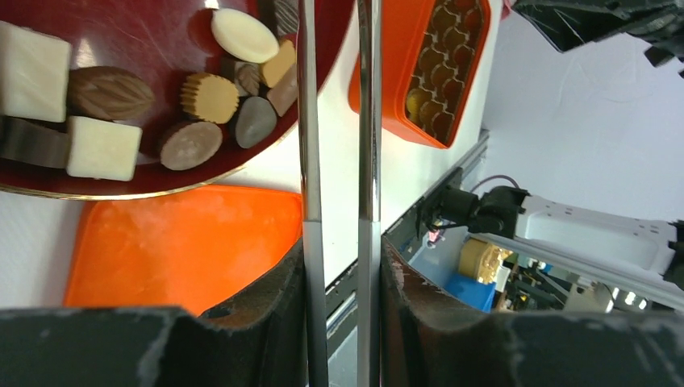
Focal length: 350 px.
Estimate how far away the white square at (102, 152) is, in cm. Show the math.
Actual span ≈ 2.7 cm
Opposite edges: (100, 178), (105, 121)
Span in pixels = √((105 − 100)² + (178 − 121)²) = 57 px
Distance = focal length × actual span / span in pixels = 350 × 2.7 / 57 = 16.6 cm
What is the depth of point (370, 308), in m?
0.10
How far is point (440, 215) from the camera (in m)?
0.66
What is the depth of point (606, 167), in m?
0.76
